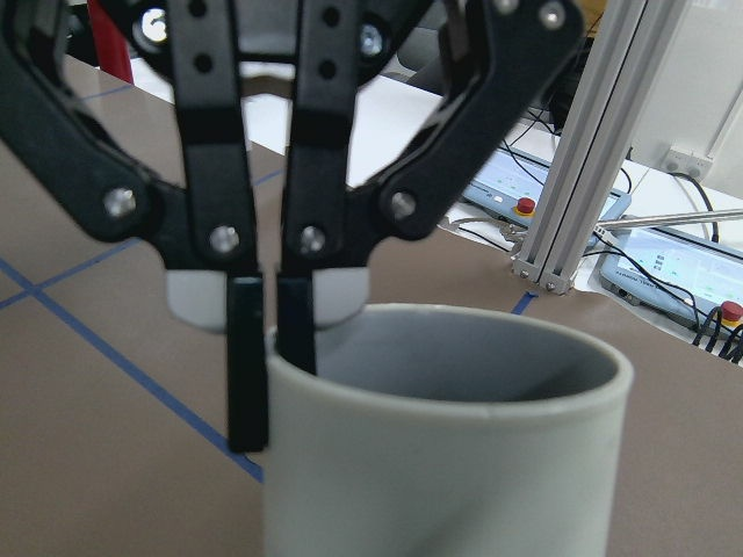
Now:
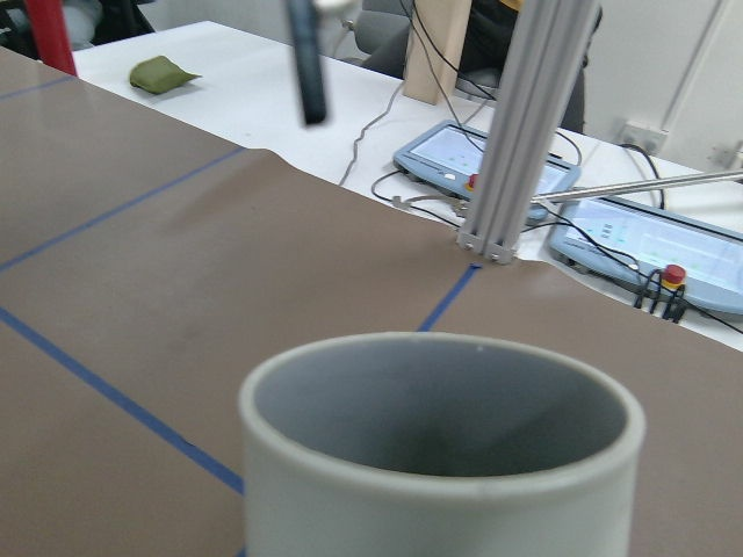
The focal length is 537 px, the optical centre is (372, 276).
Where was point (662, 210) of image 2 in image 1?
[716, 243]
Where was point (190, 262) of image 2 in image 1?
hidden
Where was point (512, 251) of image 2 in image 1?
[569, 281]
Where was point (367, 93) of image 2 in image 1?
[414, 111]
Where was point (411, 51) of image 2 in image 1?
hidden
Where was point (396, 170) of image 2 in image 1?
hidden
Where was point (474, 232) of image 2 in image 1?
[530, 260]
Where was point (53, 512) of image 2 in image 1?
[115, 523]
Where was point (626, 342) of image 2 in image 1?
[687, 382]
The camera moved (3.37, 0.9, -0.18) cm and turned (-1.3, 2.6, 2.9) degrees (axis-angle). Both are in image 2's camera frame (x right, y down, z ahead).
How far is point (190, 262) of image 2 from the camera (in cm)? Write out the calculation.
Match in image 1: hidden, so can't triangulate
Depth by eye: about 58.5 cm
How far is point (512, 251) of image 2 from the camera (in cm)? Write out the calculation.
Match in image 1: (569, 281)
Lens distortion: small
Corrected for the turn = (569, 281) rotated by (1.3, -2.6, -2.9) degrees = (542, 260)
Parallax in x = 542 - 512 = 30 px
Pixels from centre = 542 - 372 = 170 px
Depth = (focal length * move right - pixels from centre * move ahead) / parallax = (537 * 3.37 - 170 * (-0.18)) / 30 = (1809.69 - (-30.6)) / 30 = 1840.29 / 30 = 61.3 cm
